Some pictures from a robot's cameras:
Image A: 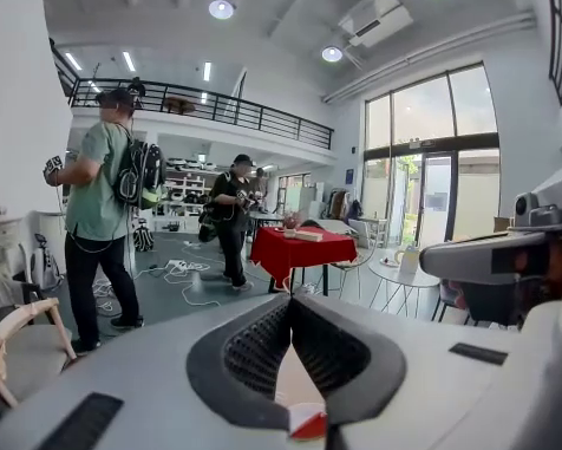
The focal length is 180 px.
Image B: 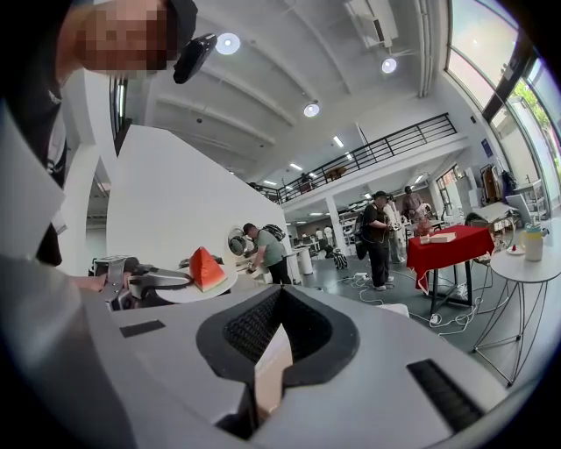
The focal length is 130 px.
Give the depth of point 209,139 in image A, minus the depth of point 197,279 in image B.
11.7 ft
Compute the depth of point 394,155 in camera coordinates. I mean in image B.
10.2 ft
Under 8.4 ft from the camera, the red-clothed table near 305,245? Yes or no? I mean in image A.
Yes
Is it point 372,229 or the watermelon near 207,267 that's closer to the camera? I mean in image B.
The watermelon near 207,267
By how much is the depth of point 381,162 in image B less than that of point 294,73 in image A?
3.2 ft
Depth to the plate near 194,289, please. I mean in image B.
0.6 ft
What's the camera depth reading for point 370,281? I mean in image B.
6.3 ft
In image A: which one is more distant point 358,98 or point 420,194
Point 358,98
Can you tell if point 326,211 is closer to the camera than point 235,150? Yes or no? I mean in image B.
No
